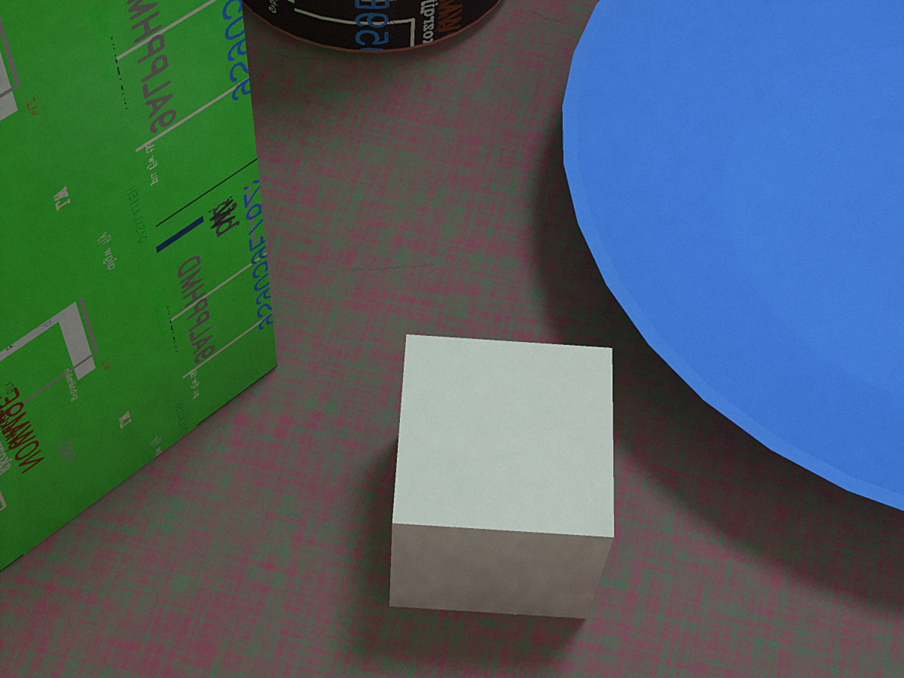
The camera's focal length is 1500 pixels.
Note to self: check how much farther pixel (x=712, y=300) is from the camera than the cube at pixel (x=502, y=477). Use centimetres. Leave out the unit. 5.3
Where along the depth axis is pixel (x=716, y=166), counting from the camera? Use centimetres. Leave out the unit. 33.2
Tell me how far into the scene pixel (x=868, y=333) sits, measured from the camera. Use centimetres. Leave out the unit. 31.2
